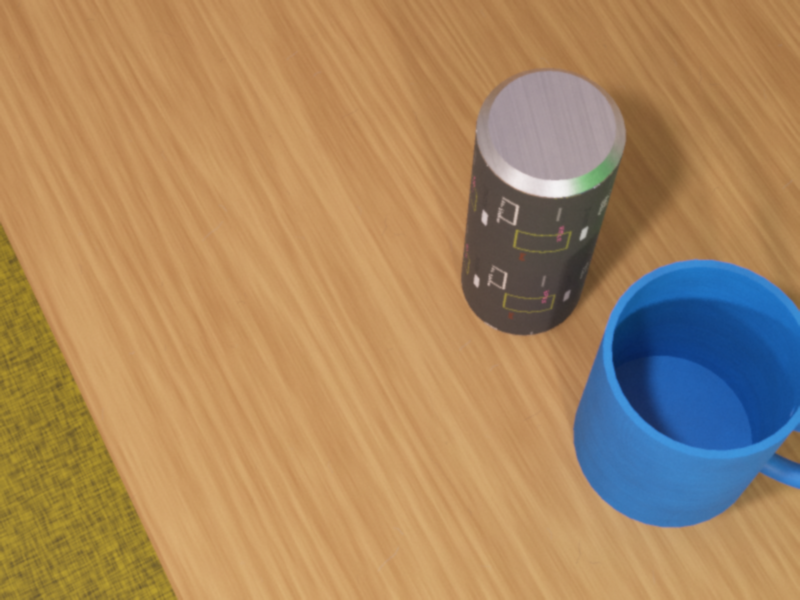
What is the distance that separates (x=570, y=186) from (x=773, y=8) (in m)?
0.248

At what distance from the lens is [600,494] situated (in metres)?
0.575

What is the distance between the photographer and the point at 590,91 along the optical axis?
1.639 feet

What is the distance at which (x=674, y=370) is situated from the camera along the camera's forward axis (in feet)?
1.954

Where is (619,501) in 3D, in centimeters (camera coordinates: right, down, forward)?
(8.8, 8.1, 56.3)

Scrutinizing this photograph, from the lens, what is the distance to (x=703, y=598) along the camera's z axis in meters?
0.560

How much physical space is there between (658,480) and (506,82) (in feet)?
0.517

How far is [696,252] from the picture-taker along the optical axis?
0.623 m

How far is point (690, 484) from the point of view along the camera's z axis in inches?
20.33

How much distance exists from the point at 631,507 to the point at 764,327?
90 mm

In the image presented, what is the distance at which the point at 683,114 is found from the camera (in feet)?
2.139

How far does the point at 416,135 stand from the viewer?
0.647m

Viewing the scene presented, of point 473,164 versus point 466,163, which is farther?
point 466,163

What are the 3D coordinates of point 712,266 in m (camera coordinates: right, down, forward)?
(0.115, -0.012, 0.518)

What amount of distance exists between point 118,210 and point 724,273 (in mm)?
272

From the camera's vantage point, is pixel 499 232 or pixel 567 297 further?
pixel 567 297

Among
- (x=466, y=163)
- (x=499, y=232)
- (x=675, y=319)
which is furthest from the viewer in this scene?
(x=466, y=163)

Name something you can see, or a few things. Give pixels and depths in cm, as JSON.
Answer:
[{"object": "can", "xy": [538, 197], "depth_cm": 48.8}]
